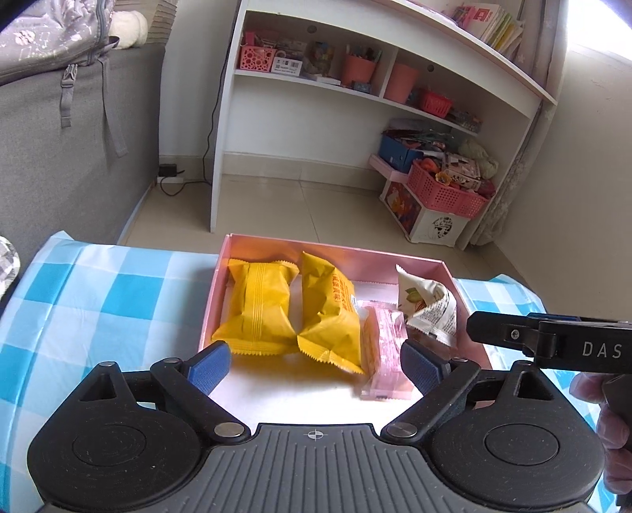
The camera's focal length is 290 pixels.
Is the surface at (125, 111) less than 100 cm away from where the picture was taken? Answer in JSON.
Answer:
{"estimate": true}
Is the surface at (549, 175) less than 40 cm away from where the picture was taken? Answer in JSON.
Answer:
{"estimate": false}
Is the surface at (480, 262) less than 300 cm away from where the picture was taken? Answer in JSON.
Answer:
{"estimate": true}
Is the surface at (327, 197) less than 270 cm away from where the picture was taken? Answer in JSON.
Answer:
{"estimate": true}
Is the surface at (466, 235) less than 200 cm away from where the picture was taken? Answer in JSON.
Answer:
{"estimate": true}
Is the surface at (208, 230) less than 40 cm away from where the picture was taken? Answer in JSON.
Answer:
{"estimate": false}
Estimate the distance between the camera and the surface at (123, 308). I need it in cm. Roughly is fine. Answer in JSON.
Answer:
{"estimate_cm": 24}
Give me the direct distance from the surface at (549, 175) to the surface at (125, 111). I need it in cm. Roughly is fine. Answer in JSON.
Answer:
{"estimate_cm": 132}
